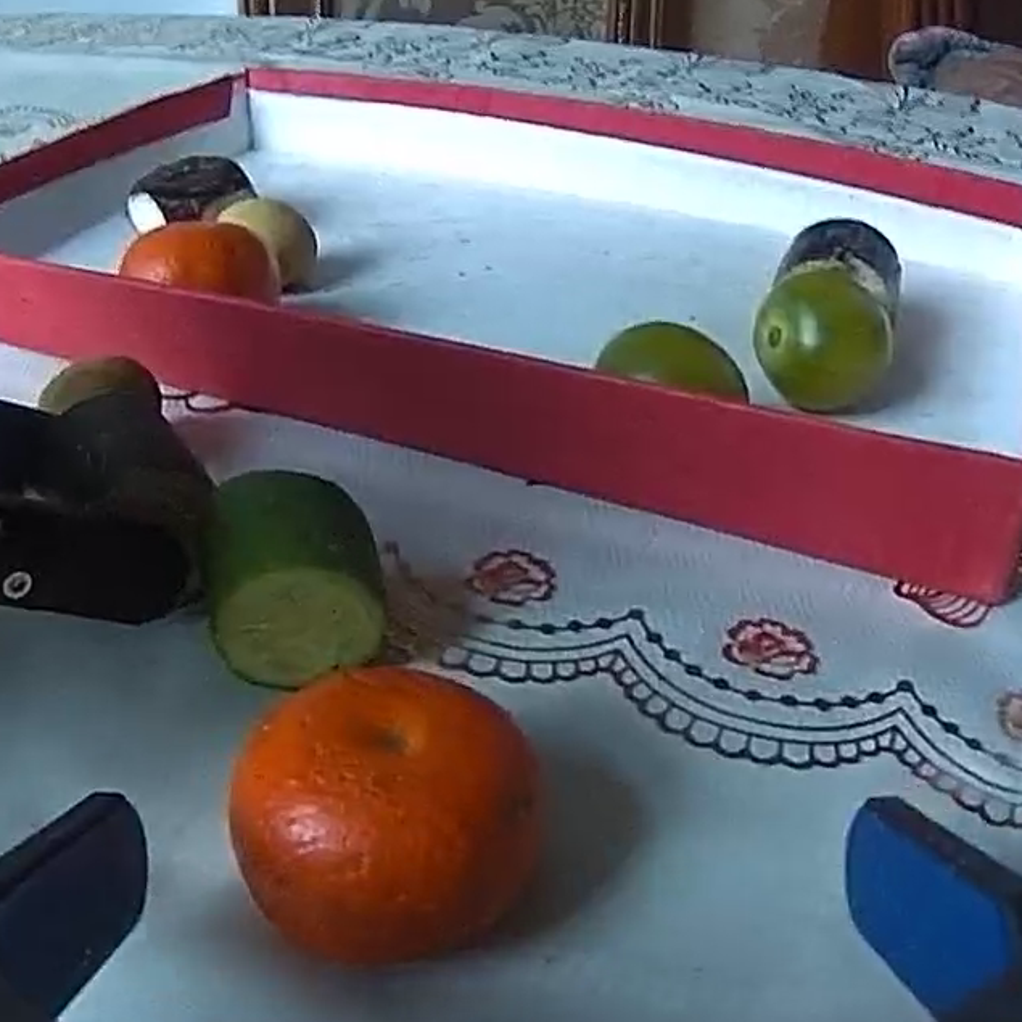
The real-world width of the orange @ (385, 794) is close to 4.2 cm.
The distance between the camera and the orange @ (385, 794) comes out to 15.1 cm.
